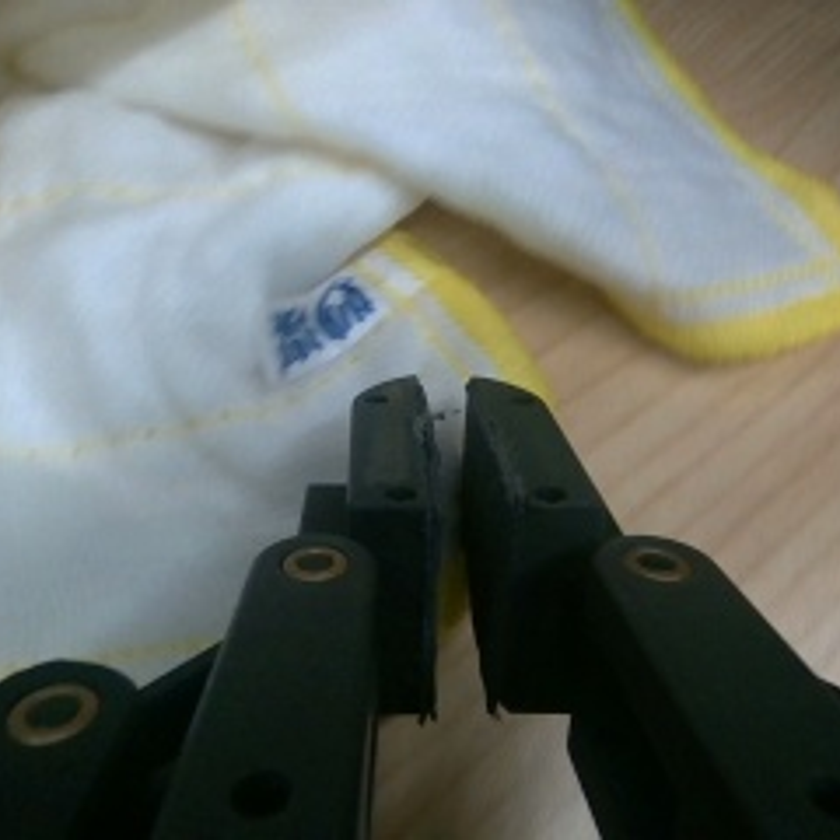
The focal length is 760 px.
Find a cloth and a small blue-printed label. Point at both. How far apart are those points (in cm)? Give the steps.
Cloth: pixel (33, 285), depth ≈ 10.7 cm
Small blue-printed label: pixel (323, 323), depth ≈ 10.4 cm
Gap across the image ≈ 4.2 cm
Depth gap = 10.7 − 10.4 = 0.3 cm
Total distance = √(gap across the image² + depth gap²) = √(4.2² + 0.3²) = 4.2 cm
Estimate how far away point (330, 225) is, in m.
0.108
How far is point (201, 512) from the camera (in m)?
0.094
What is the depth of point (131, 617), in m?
0.089
